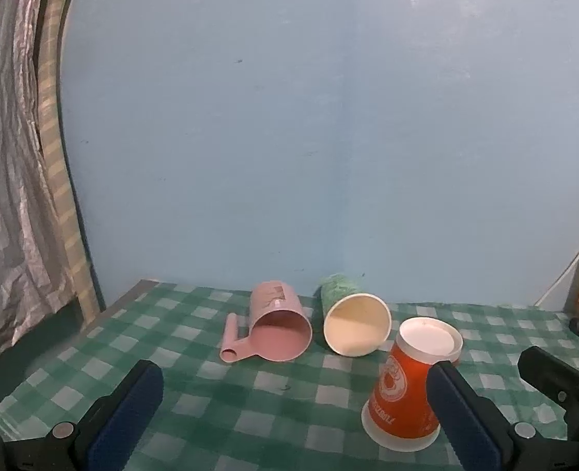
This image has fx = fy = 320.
If you measured from the camera, would the spot at (451, 175) or the spot at (193, 217) be closer?

spot at (451, 175)

What is the direct line distance between the spot at (193, 217) and the spot at (434, 261), in inches? Digits only.

16.6

distance camera the spot at (472, 52)
Measure in inches. Digits only.

15.4

Tell me if the spot at (132, 325) is nearer to the camera than 40 inches.

yes

Camera-to-spot at (149, 164) range, in inches? Digits only.

20.2

